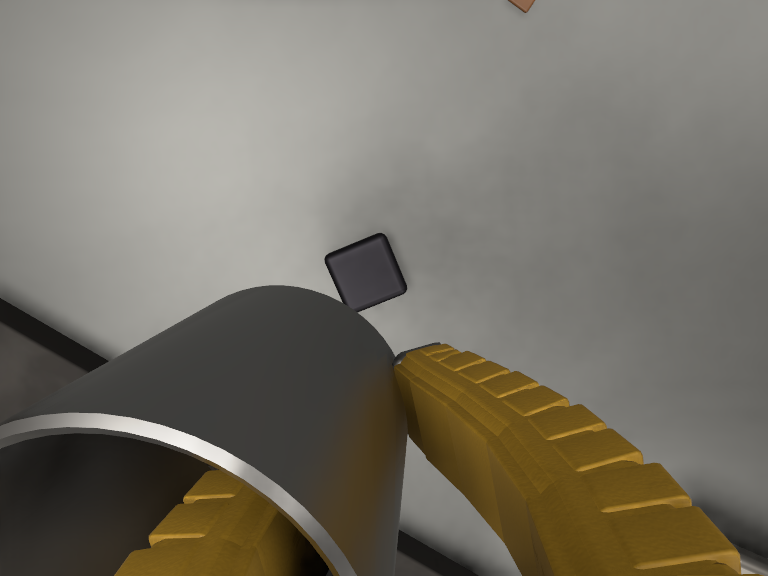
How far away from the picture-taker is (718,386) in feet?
1.17

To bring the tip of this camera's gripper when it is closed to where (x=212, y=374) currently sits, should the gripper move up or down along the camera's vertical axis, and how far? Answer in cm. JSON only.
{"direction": "up", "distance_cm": 1.8}

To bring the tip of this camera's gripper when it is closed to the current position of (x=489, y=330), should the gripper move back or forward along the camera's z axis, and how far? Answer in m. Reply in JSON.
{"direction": "forward", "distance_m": 0.187}

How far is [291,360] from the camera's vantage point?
112mm

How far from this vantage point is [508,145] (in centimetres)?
32.3

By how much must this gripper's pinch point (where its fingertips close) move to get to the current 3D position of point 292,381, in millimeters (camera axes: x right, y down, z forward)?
(-23, -15, -60)

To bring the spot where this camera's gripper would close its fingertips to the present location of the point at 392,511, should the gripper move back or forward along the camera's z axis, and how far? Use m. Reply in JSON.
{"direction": "back", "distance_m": 0.056}

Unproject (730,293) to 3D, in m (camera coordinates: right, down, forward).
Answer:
(0.236, 0.004, 0.343)

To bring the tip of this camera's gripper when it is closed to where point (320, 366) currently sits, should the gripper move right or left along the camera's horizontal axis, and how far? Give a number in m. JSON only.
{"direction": "left", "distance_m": 0.019}

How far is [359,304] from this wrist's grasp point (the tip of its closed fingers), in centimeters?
17.6

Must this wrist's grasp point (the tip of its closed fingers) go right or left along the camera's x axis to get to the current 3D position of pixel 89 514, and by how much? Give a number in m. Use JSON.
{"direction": "left", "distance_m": 0.083}

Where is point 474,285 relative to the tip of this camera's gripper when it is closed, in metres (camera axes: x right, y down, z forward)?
(0.058, -0.037, 0.180)

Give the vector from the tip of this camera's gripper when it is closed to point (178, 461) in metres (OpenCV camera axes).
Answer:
(-0.075, 0.025, 0.009)

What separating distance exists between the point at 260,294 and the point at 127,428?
0.259 ft

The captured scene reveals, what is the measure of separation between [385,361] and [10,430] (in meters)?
0.10

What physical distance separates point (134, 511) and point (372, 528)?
3.71 inches

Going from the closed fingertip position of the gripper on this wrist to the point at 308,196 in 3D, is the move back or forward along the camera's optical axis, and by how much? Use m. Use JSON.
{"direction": "forward", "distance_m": 0.168}

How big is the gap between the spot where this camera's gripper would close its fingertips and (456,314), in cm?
19.1

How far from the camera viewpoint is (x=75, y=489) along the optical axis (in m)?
0.13

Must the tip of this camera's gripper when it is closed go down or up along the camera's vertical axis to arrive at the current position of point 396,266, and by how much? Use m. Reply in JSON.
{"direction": "up", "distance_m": 0.049}
